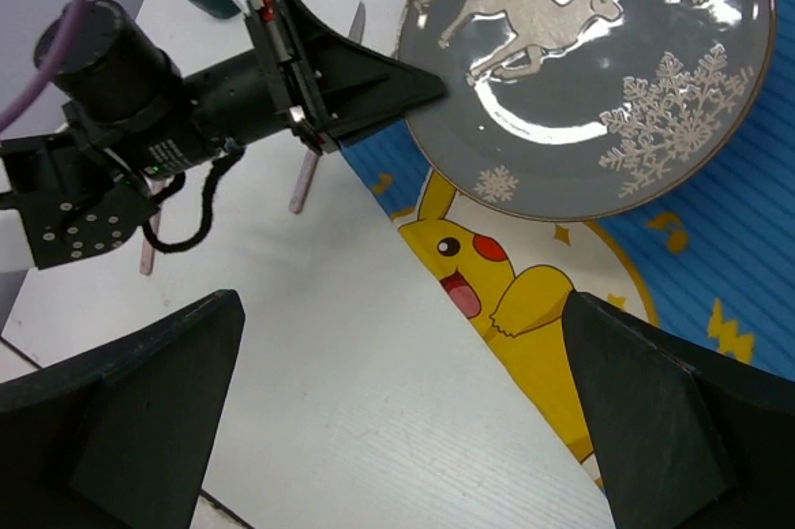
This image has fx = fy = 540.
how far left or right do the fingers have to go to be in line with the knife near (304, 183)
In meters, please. 0.095 meters to the left
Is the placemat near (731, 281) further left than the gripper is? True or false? false
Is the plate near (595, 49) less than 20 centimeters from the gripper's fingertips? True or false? false
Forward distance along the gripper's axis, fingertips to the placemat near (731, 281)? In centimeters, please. about 11.7 centimeters
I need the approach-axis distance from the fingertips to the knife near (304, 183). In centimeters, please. about 29.7 centimeters
